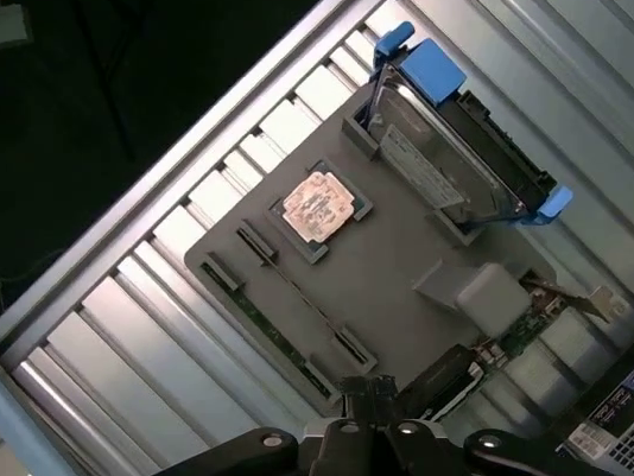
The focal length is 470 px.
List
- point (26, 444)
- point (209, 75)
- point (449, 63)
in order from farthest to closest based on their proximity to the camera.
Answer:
point (209, 75) > point (26, 444) > point (449, 63)

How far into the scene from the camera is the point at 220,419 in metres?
0.372

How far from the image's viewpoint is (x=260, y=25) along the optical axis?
119.6 centimetres

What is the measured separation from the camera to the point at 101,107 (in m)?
1.213

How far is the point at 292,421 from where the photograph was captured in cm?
37.0

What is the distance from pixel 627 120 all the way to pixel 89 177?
1187mm

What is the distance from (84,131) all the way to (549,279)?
1.196 meters

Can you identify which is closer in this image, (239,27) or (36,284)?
(36,284)

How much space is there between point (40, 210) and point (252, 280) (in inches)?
42.67

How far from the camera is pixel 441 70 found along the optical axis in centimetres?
21.2

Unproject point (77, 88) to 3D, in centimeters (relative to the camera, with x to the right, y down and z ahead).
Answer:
(-61.6, -38.6, 122.0)

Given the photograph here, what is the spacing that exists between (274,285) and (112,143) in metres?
1.013

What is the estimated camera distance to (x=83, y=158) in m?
1.213

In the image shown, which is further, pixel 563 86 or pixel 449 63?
pixel 563 86

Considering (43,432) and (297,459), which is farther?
(43,432)

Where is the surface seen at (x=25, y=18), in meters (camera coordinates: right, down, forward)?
(-0.751, -0.567, 1.222)

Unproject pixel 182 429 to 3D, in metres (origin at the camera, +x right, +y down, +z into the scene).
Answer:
(-0.106, 0.151, 0.373)

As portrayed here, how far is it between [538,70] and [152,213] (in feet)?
1.086

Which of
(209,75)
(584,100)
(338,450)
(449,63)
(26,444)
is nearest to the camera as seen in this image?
(338,450)

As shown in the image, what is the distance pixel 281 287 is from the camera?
365mm

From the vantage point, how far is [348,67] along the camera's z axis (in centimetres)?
37.3

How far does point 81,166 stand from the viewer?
1213 millimetres

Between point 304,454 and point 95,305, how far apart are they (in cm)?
32.5
